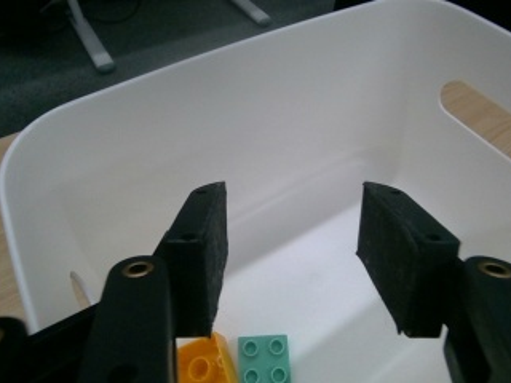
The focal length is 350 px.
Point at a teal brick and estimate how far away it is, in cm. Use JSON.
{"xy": [264, 358], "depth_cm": 20.9}
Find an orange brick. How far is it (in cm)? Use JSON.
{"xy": [202, 363], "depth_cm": 19.0}
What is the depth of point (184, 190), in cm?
22.5
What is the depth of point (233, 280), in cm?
25.3
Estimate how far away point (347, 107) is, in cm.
26.5
